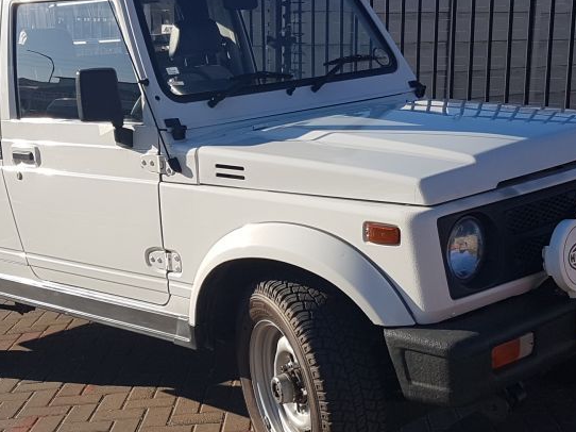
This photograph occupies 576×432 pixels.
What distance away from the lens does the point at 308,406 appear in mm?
3606

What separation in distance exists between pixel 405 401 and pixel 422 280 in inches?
25.2

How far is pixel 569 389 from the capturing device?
184 inches

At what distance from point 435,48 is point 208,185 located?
351 centimetres

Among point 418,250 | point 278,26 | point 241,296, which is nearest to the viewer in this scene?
point 418,250

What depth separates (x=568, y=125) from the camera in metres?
3.85

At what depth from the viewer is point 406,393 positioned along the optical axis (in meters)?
3.24

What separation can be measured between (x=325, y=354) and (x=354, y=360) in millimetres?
102

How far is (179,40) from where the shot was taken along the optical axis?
428 centimetres

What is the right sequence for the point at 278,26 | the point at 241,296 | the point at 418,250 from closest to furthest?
the point at 418,250 → the point at 241,296 → the point at 278,26

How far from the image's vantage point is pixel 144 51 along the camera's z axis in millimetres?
4123

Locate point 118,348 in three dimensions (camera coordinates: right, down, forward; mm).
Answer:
(-1016, 793, 5708)

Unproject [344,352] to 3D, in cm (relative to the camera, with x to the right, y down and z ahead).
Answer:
(20, 48, 335)

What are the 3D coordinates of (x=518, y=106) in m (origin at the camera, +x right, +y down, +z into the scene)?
(1.04, -0.49, 4.41)

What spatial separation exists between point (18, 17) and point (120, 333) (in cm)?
218

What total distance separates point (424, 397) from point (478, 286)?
44 centimetres

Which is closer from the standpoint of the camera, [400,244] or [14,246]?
[400,244]

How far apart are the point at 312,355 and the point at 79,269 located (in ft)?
5.13

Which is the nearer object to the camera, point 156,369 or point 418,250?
point 418,250

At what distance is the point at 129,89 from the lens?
4167 mm

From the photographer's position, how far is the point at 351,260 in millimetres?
3280

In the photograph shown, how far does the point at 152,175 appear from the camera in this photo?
13.2 ft
